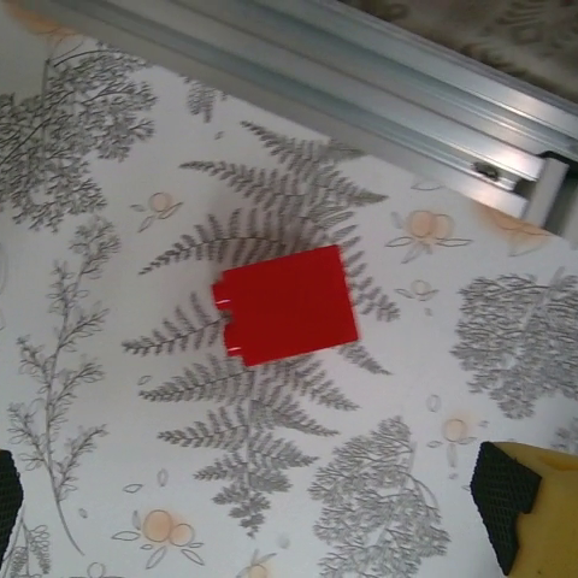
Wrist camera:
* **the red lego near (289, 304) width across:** 0.039 meters
